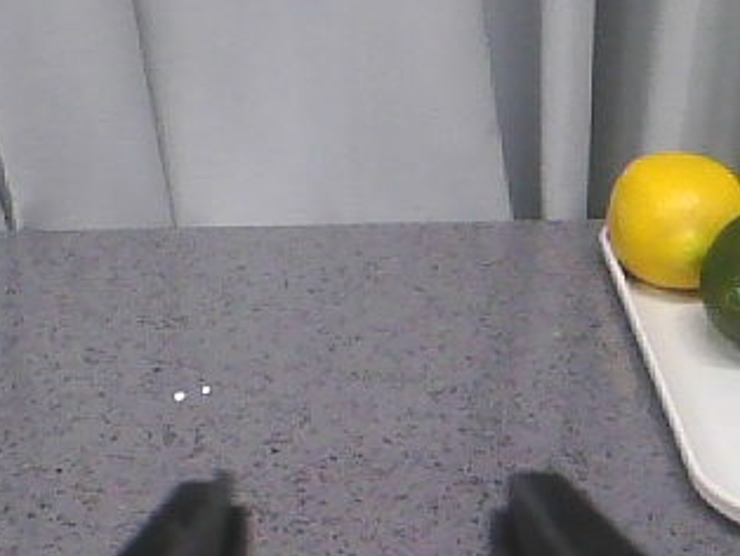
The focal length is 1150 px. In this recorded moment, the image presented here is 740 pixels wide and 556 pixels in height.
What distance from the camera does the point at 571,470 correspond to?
1.430 ft

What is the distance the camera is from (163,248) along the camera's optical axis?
2.049 feet

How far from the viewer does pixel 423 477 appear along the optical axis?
436 millimetres

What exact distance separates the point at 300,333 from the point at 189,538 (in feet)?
1.446

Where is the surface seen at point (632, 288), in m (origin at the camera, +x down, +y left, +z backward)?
(0.005, -0.128, -0.564)

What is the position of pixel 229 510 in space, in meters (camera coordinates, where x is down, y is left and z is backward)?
(0.022, 0.013, -0.108)

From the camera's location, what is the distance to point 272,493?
429mm

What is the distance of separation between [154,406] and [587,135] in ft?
0.987

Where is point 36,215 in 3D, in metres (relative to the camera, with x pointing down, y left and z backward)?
(-0.035, 0.185, -0.641)

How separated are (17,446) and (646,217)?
0.981 ft

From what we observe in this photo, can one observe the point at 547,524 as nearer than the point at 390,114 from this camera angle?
Yes

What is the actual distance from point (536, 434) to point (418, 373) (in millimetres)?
66

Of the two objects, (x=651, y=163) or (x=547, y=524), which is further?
(x=651, y=163)

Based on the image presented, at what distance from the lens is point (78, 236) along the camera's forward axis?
2.105 feet

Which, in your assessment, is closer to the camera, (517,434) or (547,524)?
(547,524)

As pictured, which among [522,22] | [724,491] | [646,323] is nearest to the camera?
[724,491]

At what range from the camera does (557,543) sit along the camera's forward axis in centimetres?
9.7

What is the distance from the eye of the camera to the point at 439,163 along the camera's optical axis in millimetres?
640

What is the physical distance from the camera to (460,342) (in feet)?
1.733

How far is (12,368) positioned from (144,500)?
0.123 metres

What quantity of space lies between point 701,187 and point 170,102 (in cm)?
27.9

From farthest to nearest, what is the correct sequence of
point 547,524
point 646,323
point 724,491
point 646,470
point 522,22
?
point 522,22 → point 646,323 → point 646,470 → point 724,491 → point 547,524

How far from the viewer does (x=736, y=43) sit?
65.1 centimetres
